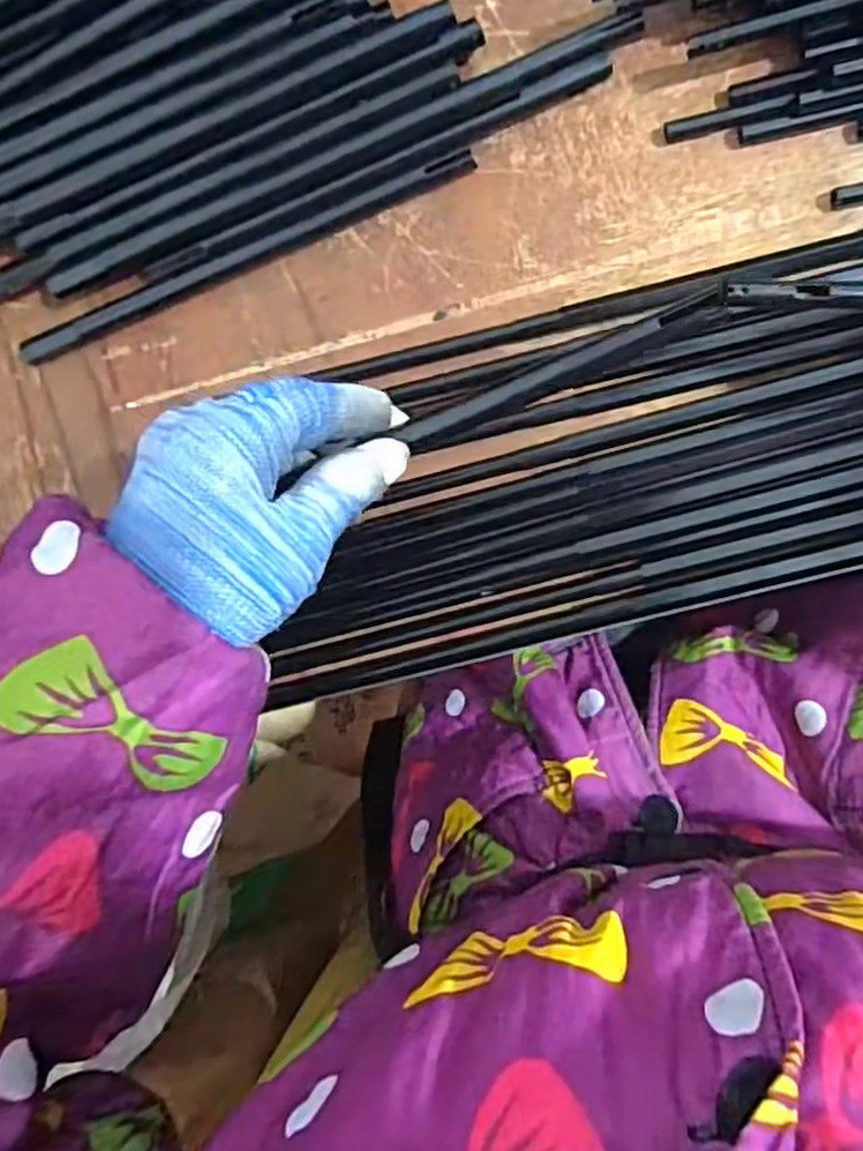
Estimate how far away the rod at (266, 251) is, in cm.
35.5
